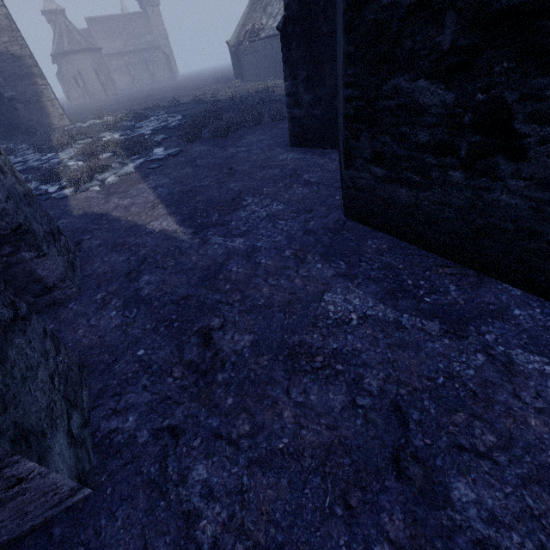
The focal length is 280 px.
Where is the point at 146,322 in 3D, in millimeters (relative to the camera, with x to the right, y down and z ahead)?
(-1265, 470, 2707)

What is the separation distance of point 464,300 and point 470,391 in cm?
85

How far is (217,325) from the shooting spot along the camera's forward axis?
2.53 meters

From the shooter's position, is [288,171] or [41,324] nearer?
[41,324]

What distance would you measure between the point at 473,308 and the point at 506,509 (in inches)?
53.3

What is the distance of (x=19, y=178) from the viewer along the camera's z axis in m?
3.22

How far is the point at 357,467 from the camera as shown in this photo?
1535 millimetres

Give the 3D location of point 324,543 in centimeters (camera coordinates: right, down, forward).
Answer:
(24, 129, 132)

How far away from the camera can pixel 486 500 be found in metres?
1.35

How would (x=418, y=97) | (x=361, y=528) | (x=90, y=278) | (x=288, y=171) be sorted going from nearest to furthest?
(x=361, y=528) < (x=418, y=97) < (x=90, y=278) < (x=288, y=171)

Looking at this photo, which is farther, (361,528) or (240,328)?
(240,328)

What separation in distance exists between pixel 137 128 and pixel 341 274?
1471 centimetres

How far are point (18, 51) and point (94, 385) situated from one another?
2680 centimetres

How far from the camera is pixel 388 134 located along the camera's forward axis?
261 centimetres

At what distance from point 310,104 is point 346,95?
11.3 feet

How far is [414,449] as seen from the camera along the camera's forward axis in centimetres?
156

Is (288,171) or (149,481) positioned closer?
(149,481)

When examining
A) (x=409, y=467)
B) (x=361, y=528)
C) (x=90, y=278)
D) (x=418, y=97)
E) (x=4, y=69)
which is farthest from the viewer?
(x=4, y=69)

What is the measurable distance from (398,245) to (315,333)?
4.92ft

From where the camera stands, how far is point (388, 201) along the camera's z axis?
297cm

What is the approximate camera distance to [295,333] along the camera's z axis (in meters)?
2.33

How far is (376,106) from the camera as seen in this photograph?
2.58m

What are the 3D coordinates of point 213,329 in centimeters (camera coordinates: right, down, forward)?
(-56, 50, 250)
